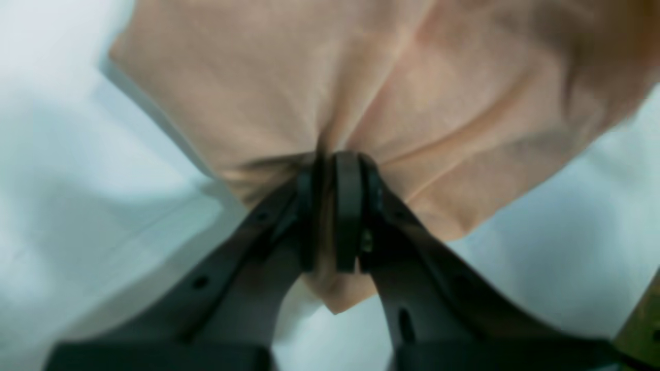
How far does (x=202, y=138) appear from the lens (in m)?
0.10

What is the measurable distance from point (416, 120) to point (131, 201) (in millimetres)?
115

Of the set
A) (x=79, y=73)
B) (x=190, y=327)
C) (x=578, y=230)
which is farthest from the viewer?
(x=578, y=230)

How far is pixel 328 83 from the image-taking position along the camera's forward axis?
0.11 meters

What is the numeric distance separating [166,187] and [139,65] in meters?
0.04

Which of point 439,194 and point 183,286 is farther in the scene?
point 439,194

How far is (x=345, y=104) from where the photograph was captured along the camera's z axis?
11.1cm

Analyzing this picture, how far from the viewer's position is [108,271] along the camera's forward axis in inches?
4.17

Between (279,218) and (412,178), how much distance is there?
0.06m

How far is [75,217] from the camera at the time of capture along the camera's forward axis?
0.331 ft

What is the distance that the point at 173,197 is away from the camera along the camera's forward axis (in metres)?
0.11

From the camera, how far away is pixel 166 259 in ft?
0.36

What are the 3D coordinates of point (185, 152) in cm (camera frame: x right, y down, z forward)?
(-5.7, -1.4, 10.6)

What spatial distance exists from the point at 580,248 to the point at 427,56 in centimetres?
14.6

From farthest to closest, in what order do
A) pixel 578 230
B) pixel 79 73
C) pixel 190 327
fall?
1. pixel 578 230
2. pixel 79 73
3. pixel 190 327

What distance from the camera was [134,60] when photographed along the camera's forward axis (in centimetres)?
9.8

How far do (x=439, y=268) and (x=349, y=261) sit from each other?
0.115 ft

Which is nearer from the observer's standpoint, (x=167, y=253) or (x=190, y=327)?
(x=190, y=327)

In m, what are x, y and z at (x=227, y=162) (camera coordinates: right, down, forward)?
(-0.041, -0.010, 0.106)

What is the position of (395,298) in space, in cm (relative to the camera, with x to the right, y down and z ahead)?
(1.8, 3.3, 8.4)

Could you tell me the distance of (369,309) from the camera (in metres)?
0.13
